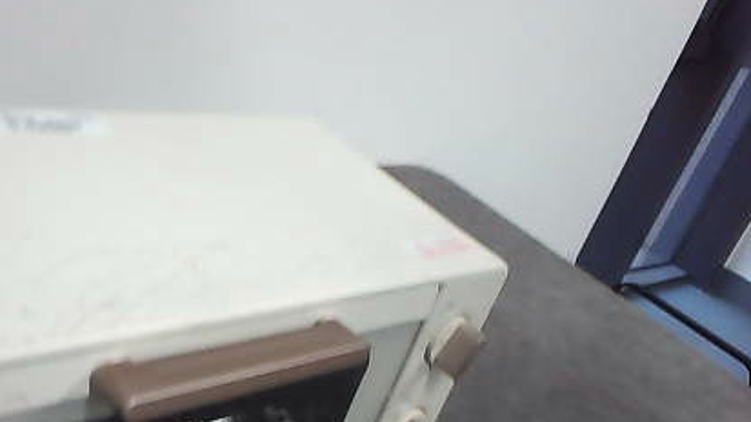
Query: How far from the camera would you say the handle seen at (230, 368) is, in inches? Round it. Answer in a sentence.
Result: From the viewpoint of this photo, the handle seen at (230, 368) is 14 in away.
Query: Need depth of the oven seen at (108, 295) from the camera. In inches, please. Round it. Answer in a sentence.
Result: The distance between the lens and the oven seen at (108, 295) is 14 in.
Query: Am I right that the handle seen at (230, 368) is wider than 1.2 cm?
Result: yep
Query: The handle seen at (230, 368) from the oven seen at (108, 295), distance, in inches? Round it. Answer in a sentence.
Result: Between the handle seen at (230, 368) and the oven seen at (108, 295), the distance is 2 in.
